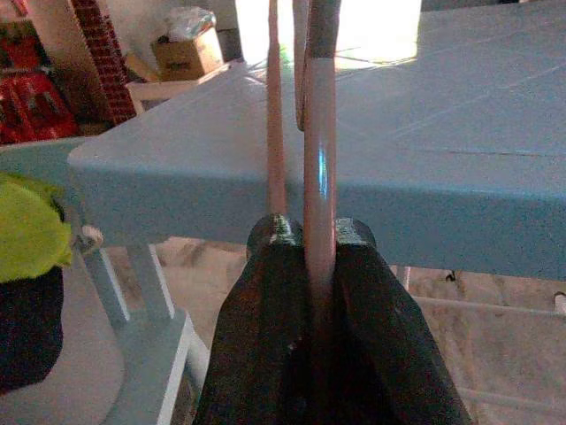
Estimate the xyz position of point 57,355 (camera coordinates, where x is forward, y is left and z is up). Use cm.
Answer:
(40.6, 26.2, -16.3)

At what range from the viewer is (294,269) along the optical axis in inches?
2.65

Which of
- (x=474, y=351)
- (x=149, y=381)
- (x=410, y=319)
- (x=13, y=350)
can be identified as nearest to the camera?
(x=410, y=319)

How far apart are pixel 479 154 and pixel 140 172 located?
147 millimetres

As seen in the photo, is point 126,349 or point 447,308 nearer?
point 126,349

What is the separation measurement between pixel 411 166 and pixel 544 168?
46mm

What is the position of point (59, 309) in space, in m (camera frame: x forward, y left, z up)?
(0.413, 0.263, -0.112)

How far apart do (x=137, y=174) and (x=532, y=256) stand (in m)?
0.164

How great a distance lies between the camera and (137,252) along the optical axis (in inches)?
23.81

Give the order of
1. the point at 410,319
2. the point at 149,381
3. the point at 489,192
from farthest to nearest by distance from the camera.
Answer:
the point at 149,381 > the point at 489,192 > the point at 410,319

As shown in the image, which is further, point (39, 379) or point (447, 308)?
point (447, 308)

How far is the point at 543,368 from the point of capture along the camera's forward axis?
0.821 meters

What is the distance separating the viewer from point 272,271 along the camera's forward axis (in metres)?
0.066

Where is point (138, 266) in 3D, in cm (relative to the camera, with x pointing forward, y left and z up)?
(61.0, 25.2, -9.1)

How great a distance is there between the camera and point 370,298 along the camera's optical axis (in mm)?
63

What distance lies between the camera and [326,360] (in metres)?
0.068

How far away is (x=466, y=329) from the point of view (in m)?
0.923

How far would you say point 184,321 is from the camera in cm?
67.7

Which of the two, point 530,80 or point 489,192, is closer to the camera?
point 489,192

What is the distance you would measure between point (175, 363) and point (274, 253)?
611 millimetres

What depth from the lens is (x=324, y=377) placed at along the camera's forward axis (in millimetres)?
67

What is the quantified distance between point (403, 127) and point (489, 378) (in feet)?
2.840

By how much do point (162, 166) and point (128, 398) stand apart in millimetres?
518
